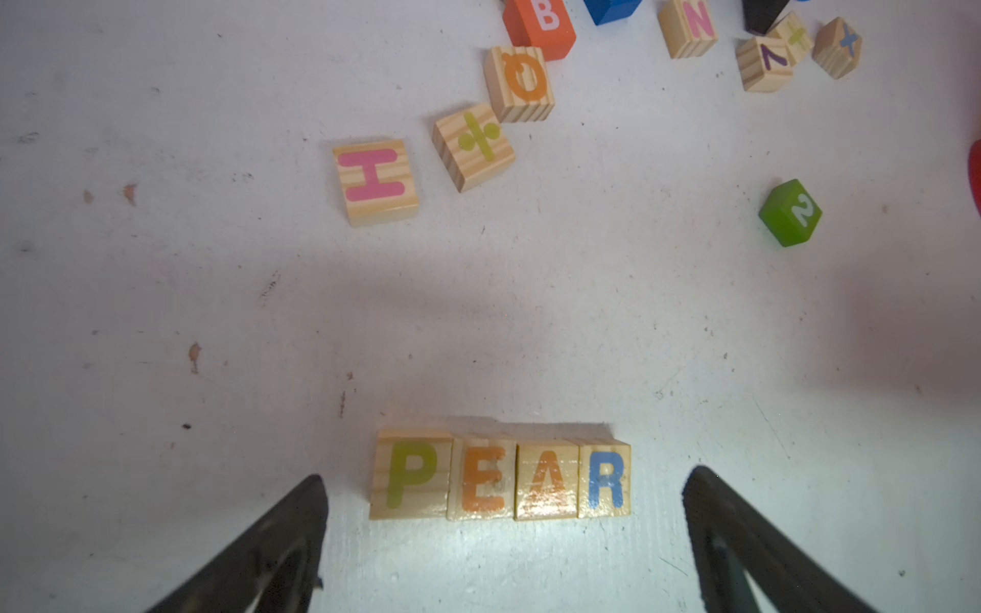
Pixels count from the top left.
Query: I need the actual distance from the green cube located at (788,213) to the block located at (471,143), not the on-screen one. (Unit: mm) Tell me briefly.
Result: Approximately 212 millimetres.
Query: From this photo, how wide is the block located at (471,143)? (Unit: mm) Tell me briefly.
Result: Something like 31 millimetres.
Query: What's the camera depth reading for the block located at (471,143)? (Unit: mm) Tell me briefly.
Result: It's about 160 millimetres away.
